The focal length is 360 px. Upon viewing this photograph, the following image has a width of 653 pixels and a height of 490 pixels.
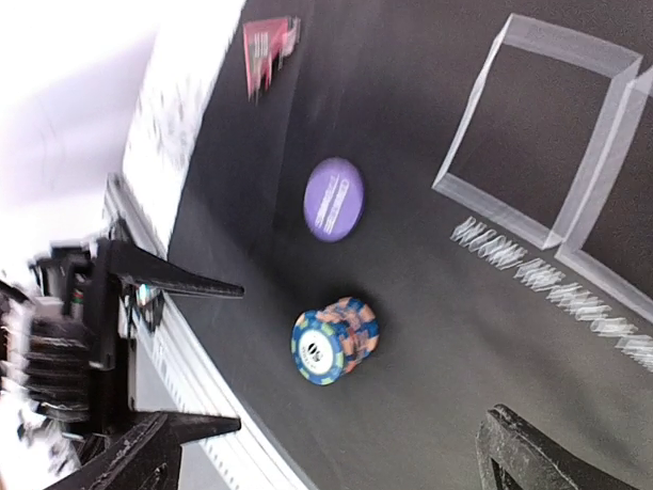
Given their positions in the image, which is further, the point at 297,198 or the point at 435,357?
the point at 297,198

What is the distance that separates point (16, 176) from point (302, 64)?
1.759 ft

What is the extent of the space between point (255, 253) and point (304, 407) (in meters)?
0.129

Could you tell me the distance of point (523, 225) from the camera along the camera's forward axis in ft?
0.530

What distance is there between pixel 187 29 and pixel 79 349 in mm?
401

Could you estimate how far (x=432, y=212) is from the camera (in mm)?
194

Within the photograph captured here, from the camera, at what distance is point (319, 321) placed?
206 millimetres

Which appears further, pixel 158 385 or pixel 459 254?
pixel 158 385

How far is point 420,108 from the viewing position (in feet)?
0.637

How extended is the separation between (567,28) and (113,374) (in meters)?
0.326

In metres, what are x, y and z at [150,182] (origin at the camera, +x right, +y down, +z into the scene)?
(-0.232, -0.084, 0.439)

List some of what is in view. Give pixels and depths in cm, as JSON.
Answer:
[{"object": "red-edged triangle", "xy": [267, 48], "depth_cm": 27.1}]

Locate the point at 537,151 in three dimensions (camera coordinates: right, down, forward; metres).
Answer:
(0.103, -0.046, 0.154)

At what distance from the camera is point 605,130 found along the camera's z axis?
5.12 inches

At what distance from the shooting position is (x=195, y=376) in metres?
0.376

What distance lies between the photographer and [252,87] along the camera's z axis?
0.289 m

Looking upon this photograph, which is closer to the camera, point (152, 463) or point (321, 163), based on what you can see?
point (152, 463)

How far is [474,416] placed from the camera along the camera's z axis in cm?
17.7
